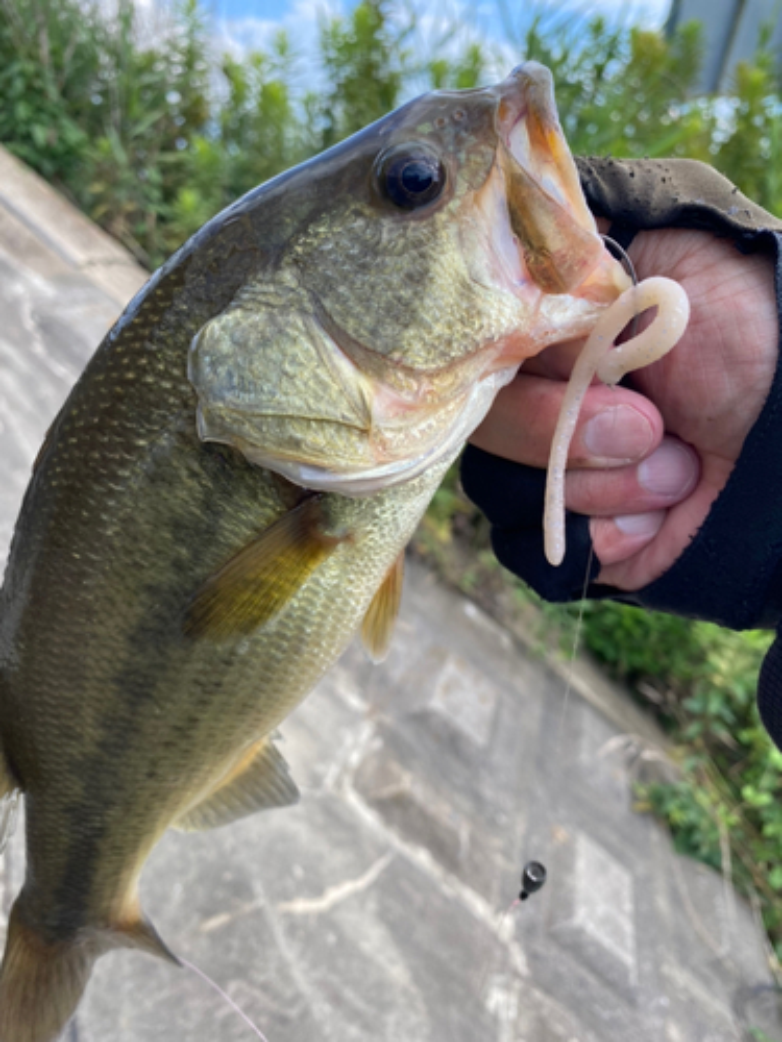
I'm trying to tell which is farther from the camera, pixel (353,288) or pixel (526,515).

Pixel (526,515)

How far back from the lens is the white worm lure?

8.4 inches

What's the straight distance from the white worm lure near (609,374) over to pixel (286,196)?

3.1 inches

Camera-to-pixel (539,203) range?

7.6 inches

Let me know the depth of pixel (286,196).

8.3 inches

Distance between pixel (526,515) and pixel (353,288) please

3.6 inches

